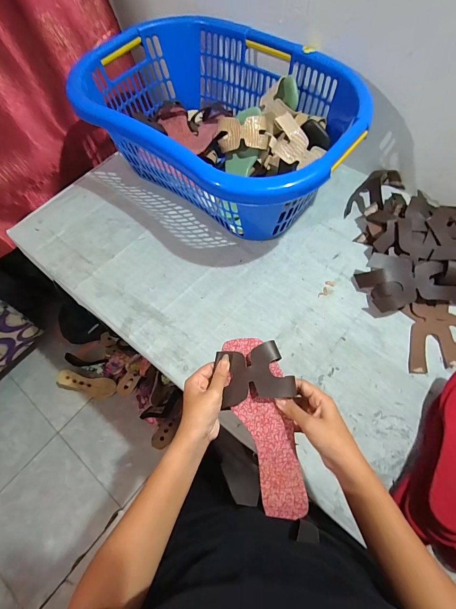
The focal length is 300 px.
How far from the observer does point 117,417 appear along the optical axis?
1.263 m

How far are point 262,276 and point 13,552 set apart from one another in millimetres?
1308

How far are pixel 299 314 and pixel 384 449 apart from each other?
0.881 feet

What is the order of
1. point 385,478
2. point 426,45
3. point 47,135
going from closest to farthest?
point 385,478, point 426,45, point 47,135

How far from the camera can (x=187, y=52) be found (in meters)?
0.749

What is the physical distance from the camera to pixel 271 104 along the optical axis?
0.662 meters

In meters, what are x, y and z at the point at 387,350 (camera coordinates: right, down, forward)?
(0.301, 0.087, 0.575)

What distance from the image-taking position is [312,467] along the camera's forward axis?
48.0 centimetres

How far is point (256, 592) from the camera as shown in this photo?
233 millimetres

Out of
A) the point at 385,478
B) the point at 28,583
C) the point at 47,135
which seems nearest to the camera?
the point at 385,478

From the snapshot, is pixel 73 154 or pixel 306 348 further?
pixel 73 154

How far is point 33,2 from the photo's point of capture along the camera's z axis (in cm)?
71.2

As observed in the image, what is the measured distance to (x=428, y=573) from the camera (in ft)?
0.947

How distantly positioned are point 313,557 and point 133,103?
3.100 feet

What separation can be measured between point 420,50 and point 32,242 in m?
0.878

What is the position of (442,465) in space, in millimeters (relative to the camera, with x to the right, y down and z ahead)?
(290, 218, 413)

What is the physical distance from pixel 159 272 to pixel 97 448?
89.8 centimetres

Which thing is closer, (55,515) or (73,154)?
(73,154)

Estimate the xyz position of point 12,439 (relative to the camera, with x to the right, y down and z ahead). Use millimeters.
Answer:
(-862, 540, 1217)

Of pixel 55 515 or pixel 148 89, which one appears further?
pixel 55 515

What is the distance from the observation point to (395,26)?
1.797 feet

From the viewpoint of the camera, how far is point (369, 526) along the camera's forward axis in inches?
12.64

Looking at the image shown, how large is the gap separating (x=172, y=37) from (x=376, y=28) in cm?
45.5
